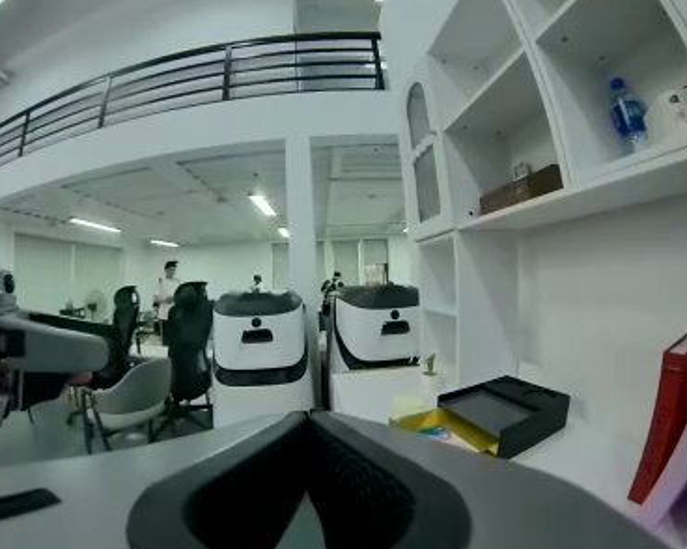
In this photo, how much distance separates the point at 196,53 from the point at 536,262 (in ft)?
12.123

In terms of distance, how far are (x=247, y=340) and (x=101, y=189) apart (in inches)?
144.91

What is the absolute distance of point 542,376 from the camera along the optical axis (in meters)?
0.766

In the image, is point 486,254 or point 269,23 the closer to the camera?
point 486,254

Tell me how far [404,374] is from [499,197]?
0.701m

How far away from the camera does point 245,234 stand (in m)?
4.632

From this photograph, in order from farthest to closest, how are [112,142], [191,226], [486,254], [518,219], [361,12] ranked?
[191,226]
[361,12]
[112,142]
[486,254]
[518,219]

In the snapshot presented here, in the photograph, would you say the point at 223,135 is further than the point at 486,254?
Yes

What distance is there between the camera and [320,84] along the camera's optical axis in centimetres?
254.7

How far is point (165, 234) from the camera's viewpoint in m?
4.210

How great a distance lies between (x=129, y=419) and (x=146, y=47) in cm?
422.1

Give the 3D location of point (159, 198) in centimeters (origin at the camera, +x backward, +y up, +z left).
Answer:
(-363.8, 114.8, 276.5)

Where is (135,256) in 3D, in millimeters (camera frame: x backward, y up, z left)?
(-4559, 328, 3991)

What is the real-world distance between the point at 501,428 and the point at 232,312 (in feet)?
4.338

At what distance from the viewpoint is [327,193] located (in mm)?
4024

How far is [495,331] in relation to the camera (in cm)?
83.7

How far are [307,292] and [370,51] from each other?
2676 millimetres

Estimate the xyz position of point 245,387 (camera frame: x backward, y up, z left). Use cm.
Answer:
(-140.0, -61.5, 51.9)

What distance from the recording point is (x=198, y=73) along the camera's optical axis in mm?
2439

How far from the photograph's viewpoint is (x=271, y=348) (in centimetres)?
145.3

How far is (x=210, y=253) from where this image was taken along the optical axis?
15.555 feet

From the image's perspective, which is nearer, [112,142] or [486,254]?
[486,254]

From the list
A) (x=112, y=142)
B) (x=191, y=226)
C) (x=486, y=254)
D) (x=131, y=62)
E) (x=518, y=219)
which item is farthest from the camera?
(x=191, y=226)
